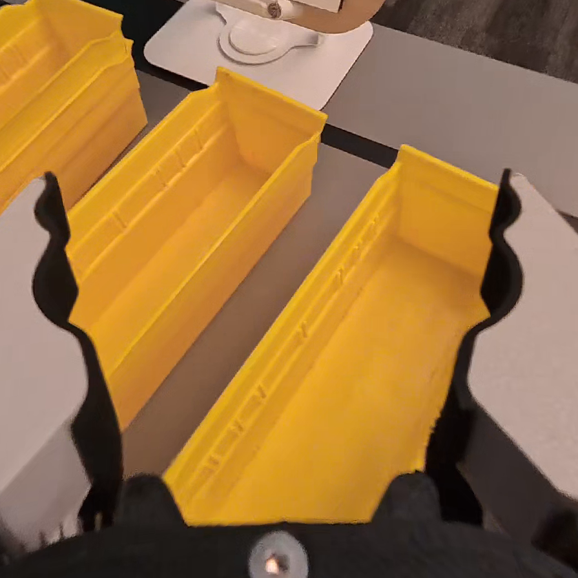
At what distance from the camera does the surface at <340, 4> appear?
Around 0.356m.
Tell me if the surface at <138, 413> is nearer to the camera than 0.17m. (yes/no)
No.
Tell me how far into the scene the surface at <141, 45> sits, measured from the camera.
Around 0.558m.
